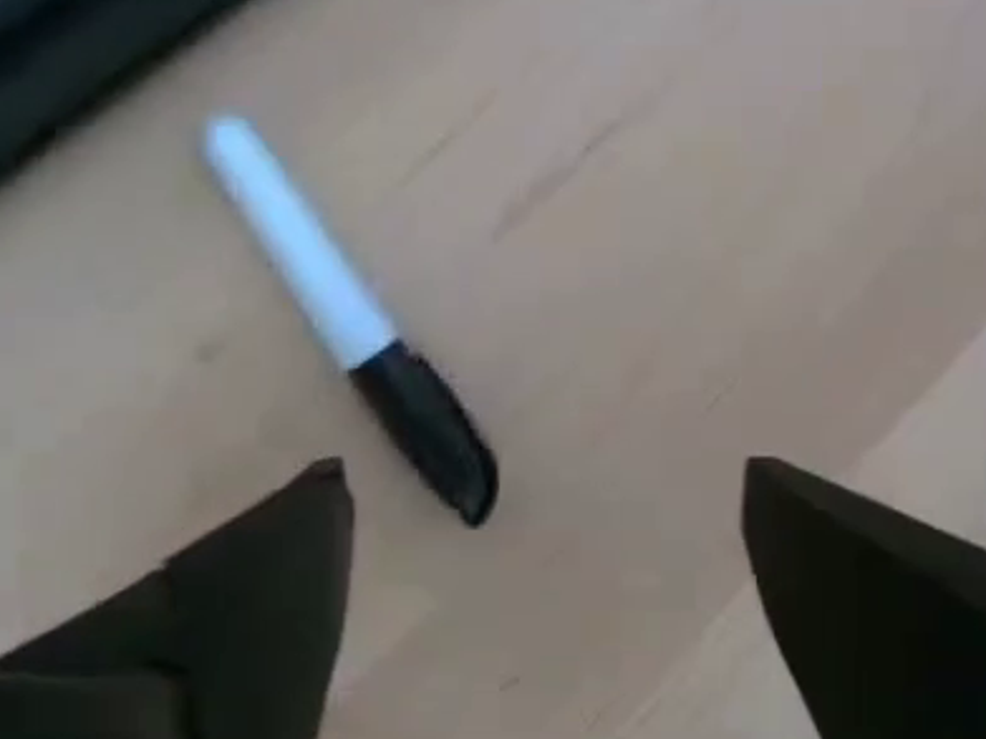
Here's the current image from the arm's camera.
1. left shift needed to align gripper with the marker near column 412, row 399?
yes
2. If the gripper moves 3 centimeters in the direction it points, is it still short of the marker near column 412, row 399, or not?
yes
